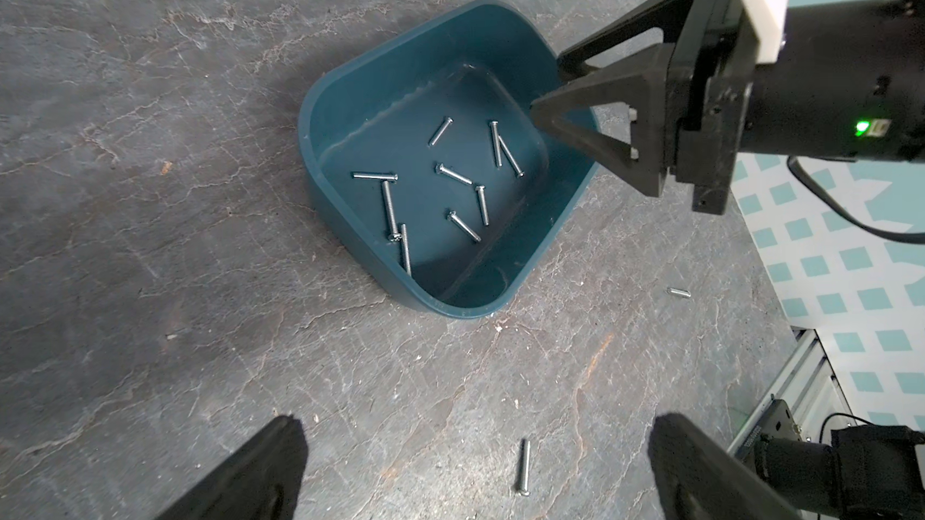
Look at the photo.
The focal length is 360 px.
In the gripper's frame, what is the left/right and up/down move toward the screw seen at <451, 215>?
Move 1.6cm left and 3.3cm down.
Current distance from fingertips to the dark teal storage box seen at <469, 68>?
About 32.2cm from the dark teal storage box.
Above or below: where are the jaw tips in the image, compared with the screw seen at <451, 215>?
In the image, the jaw tips are below the screw seen at <451, 215>.
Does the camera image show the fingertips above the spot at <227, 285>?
No.
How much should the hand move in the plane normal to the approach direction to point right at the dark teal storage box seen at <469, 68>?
Shift 0.2cm left and 6.1cm up.
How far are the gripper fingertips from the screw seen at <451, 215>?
My estimate: 20.7cm.
